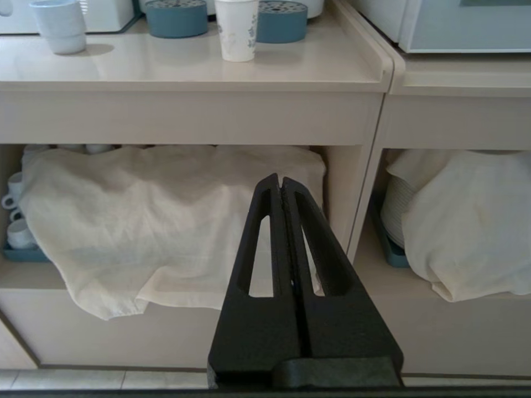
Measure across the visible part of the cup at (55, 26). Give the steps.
Actual size ~ 7.1 cm
Edges: (39, 30), (83, 20)
Size in the image = sqrt((83 - 39)**2 + (30 - 20)**2) = 45 px
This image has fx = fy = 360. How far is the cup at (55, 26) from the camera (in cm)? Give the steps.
Depth = focal length * actual size / size in the image = 360 * 7.1 / 45 = 56.8 cm
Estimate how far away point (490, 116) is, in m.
0.525
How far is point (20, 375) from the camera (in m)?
1.057
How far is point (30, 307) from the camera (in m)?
0.864
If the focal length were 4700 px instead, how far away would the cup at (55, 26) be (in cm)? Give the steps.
Depth = focal length * actual size / size in the image = 4700 * 7.1 / 45 = 741.6 cm
